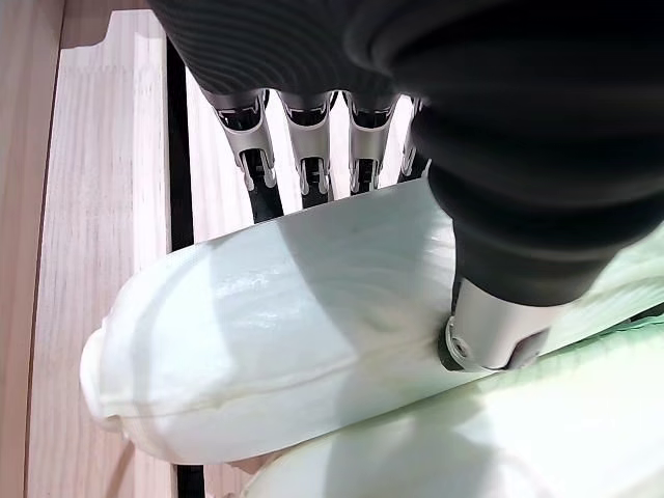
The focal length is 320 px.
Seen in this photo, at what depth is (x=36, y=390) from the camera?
169 mm

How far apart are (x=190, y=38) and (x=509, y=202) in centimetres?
6.9

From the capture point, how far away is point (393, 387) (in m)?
0.117

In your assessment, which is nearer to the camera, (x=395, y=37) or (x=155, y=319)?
(x=395, y=37)

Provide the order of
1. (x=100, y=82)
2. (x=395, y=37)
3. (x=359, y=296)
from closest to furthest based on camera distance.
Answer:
(x=395, y=37) → (x=359, y=296) → (x=100, y=82)

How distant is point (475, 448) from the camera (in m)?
0.114

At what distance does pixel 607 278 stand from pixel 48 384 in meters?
0.257

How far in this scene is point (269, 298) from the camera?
0.360 ft

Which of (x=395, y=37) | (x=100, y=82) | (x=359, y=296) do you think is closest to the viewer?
(x=395, y=37)

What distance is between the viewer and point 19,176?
7.23 inches

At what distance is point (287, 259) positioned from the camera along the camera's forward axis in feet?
0.383

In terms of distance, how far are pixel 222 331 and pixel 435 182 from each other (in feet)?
0.280

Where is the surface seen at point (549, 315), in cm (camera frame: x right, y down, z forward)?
(4.3, 1.0, 6.7)

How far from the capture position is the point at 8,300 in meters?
0.167

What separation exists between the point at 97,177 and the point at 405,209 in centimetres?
19.2

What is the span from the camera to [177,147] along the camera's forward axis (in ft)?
0.660

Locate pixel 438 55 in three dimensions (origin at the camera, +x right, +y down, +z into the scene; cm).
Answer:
(1.4, -2.9, 4.5)

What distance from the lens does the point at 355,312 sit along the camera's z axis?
106 millimetres

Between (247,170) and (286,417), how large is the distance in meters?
0.104

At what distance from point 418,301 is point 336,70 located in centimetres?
7.3

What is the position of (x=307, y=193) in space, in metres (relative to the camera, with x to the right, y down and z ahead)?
(-0.018, -0.041, 0.179)

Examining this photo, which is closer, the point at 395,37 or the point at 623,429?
the point at 395,37

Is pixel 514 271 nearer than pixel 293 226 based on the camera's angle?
Yes
